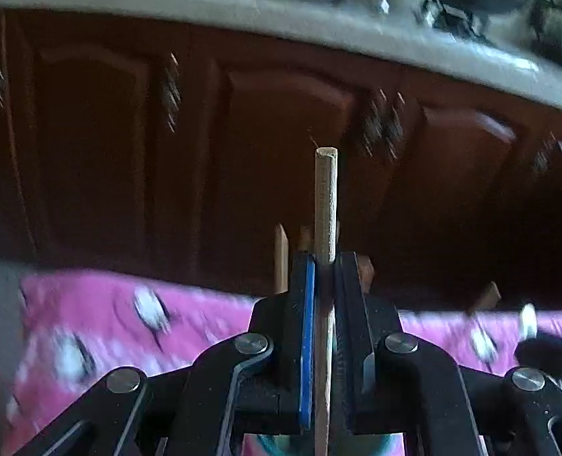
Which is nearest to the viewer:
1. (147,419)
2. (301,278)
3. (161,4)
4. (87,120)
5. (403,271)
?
(147,419)

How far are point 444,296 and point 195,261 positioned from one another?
0.70 metres

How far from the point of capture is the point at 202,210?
0.89 metres

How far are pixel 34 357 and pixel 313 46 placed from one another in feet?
2.08

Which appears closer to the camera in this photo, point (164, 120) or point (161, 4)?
point (161, 4)

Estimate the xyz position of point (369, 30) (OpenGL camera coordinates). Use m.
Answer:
(0.148, 0.334, -0.630)

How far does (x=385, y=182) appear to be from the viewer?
859 mm

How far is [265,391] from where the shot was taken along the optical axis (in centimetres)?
7.5

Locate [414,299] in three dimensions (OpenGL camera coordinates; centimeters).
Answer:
(37.5, -21.4, -112.4)

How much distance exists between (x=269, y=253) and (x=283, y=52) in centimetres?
48.5

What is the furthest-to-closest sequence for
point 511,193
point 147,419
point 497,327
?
1. point 511,193
2. point 497,327
3. point 147,419

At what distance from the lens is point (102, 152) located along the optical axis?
0.79m

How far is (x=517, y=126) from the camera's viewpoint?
0.77 metres

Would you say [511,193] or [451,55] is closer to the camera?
[451,55]

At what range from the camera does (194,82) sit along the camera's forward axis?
70.3cm

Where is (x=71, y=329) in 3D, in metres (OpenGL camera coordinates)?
(-0.217, -0.111, -0.380)

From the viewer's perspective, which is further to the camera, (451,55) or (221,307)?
(451,55)

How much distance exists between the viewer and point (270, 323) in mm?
94

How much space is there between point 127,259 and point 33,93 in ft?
1.52

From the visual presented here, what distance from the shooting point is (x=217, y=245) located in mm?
965

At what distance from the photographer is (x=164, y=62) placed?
0.68m

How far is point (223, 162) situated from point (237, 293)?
401mm
